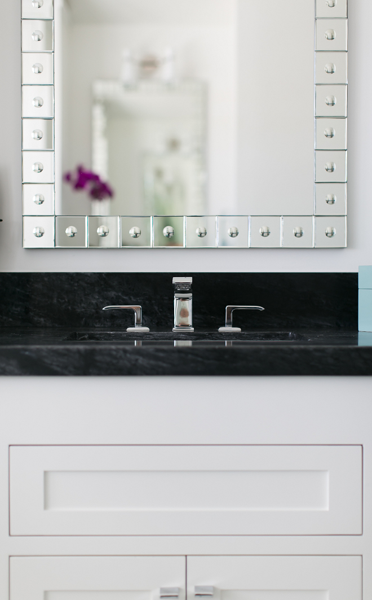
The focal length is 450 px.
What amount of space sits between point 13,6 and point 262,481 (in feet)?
4.87

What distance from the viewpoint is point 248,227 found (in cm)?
136

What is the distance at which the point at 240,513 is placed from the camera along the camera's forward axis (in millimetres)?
865

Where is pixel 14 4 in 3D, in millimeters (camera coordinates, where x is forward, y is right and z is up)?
(1350, -518, 889)

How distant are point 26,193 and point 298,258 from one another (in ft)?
2.79

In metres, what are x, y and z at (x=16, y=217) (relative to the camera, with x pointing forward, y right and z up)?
(1.37, -0.52, 0.25)

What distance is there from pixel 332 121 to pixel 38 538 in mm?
1334

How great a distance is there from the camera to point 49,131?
135 cm

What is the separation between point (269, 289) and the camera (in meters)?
1.35

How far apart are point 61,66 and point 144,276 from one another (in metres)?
0.67

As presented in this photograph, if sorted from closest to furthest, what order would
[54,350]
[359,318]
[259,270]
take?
[54,350]
[359,318]
[259,270]

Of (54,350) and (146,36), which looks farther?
(146,36)

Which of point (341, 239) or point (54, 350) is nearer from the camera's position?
point (54, 350)

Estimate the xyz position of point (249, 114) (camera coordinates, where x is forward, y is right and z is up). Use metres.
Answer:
(1.35, 0.19, 0.56)

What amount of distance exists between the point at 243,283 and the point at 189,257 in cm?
18

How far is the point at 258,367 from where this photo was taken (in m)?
0.86

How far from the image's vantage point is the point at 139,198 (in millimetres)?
1350

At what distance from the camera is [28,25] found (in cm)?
134

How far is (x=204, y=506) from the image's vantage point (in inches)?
34.2

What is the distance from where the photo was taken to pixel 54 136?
1346 millimetres

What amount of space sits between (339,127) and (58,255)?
3.07 ft

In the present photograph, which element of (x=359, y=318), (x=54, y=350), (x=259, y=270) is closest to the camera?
(x=54, y=350)
